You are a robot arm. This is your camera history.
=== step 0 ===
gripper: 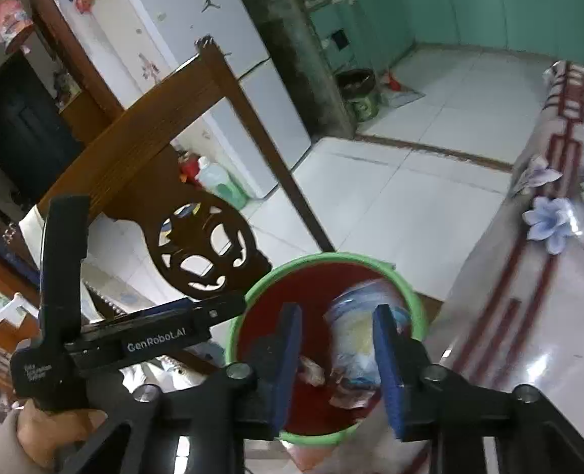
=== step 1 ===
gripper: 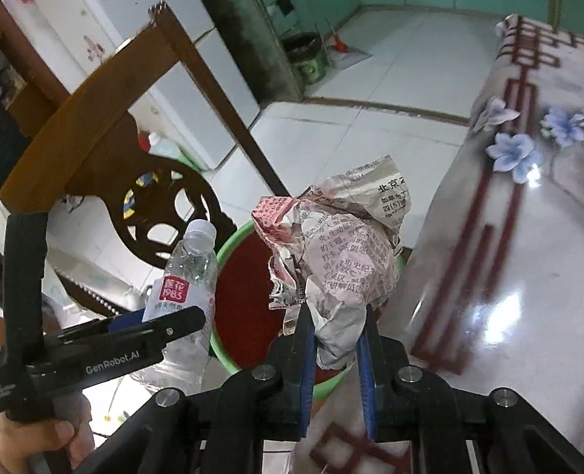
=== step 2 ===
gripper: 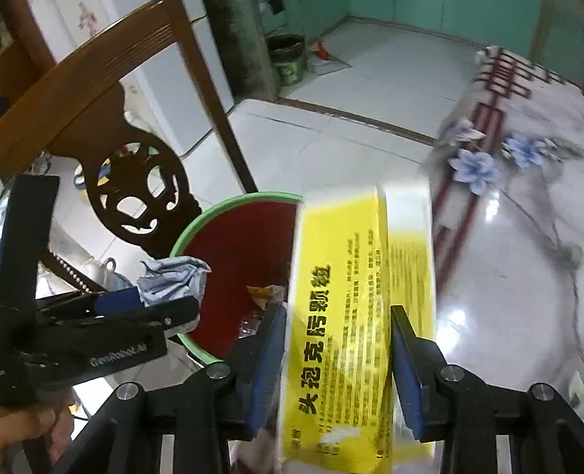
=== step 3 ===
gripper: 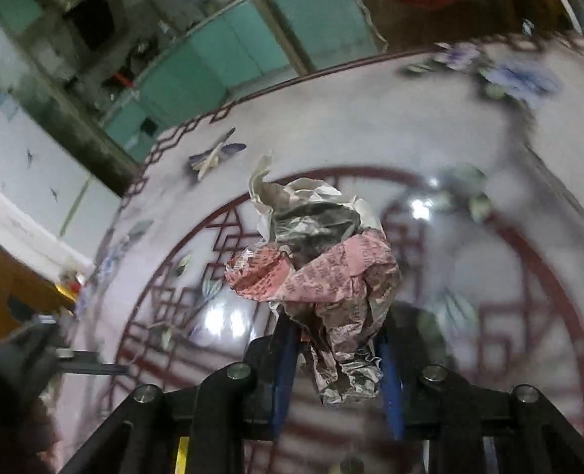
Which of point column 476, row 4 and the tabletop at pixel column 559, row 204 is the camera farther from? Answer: point column 476, row 4
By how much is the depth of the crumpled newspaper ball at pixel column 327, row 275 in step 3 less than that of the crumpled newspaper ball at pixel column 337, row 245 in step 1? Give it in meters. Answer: 0.02 meters
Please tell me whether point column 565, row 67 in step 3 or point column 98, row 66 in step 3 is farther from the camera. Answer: point column 98, row 66 in step 3
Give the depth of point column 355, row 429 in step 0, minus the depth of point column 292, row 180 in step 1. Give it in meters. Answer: -1.14 meters
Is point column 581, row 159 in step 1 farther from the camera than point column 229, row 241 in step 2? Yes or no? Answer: no
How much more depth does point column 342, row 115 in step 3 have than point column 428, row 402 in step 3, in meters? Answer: roughly 0.24 meters
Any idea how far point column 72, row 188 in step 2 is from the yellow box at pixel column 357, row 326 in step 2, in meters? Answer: roughly 2.23 meters
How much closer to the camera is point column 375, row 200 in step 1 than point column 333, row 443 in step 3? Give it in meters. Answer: 0.03 meters
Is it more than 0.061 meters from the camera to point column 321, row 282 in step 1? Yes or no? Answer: yes
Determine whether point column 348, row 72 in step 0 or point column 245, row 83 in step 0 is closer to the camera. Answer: point column 245, row 83 in step 0
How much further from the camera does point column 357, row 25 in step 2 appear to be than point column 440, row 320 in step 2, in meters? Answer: roughly 1.91 meters
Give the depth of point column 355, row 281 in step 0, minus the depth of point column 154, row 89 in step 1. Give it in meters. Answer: -0.75 meters
